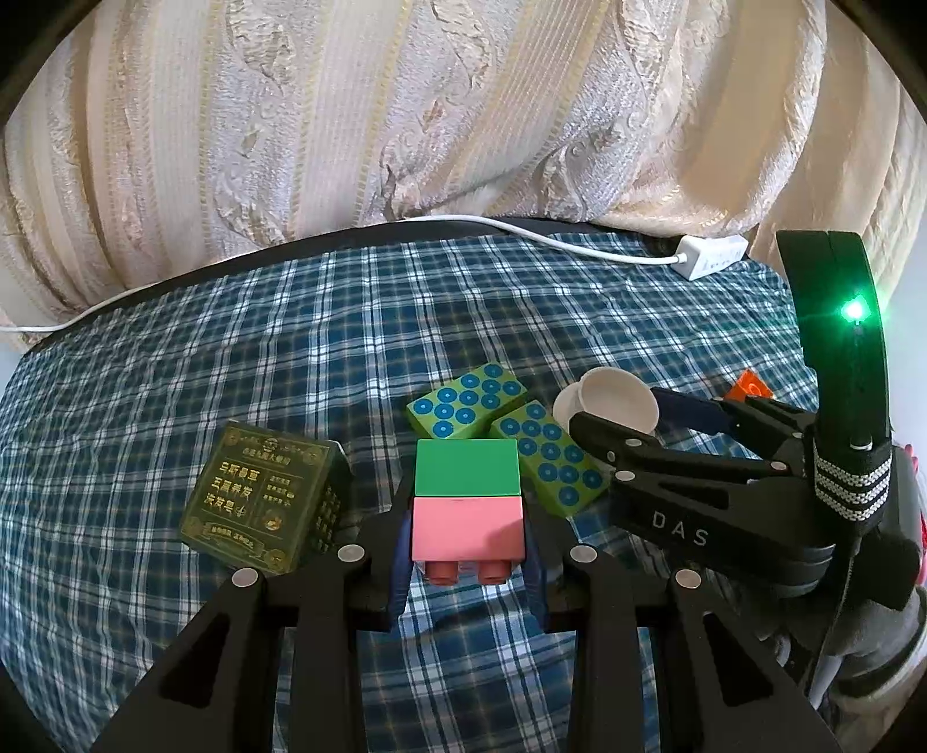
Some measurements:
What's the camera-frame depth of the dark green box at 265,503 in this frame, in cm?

around 12.4 centimetres

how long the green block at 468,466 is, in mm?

around 31 millimetres

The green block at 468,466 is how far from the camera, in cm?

around 10.6 centimetres

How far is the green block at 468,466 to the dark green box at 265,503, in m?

around 0.087 metres

